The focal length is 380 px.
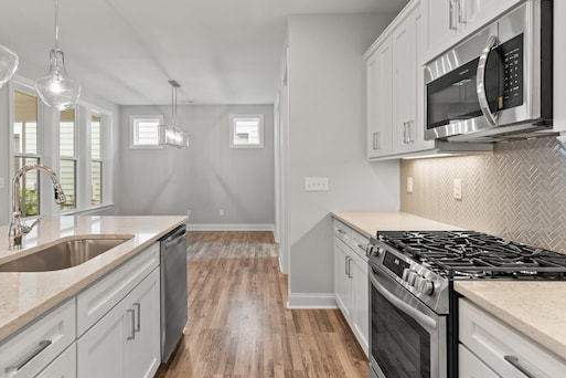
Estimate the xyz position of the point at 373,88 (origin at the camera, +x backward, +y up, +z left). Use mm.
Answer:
(-3302, 856, -765)

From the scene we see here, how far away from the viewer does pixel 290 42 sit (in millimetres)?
3499

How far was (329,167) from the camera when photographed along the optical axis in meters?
3.55

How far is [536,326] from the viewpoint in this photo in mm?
948

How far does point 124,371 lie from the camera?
168 centimetres

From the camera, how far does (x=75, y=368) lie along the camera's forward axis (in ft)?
3.99

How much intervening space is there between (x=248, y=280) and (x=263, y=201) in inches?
147

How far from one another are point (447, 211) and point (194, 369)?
6.44 ft

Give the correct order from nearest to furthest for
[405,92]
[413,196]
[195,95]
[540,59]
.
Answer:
[540,59]
[405,92]
[413,196]
[195,95]

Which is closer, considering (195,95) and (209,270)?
(209,270)

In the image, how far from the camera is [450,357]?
52.1 inches

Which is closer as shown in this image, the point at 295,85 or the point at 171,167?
the point at 295,85

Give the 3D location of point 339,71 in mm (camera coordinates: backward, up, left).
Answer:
(-3525, 1082, -510)

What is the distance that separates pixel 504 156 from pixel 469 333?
120 centimetres

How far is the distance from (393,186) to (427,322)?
2.29 meters

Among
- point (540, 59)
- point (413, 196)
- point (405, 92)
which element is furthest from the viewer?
point (413, 196)

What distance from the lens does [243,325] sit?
3122 millimetres

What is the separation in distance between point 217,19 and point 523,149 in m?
2.73

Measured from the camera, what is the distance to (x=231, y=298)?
12.4ft

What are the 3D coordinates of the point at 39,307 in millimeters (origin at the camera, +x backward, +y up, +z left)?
(-984, -313, 646)

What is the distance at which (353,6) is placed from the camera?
10.9 ft

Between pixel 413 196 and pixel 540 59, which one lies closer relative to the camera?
pixel 540 59

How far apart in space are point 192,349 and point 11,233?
147 centimetres
